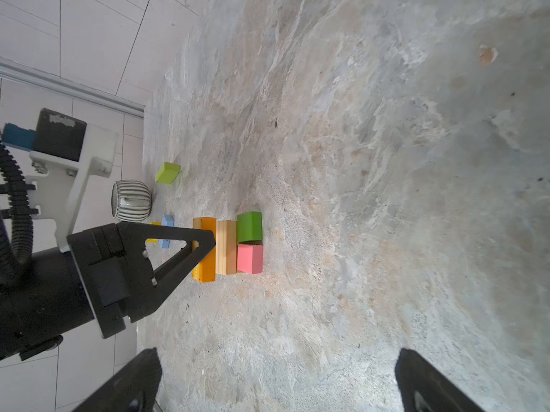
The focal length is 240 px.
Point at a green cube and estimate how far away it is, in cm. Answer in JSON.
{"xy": [249, 226], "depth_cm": 27.2}
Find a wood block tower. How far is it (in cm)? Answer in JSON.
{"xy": [227, 246], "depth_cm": 28.3}
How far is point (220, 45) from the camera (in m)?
0.38
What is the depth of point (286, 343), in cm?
24.2
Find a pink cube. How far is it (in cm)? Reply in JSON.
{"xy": [250, 259], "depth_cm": 26.9}
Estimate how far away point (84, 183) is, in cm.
17.5
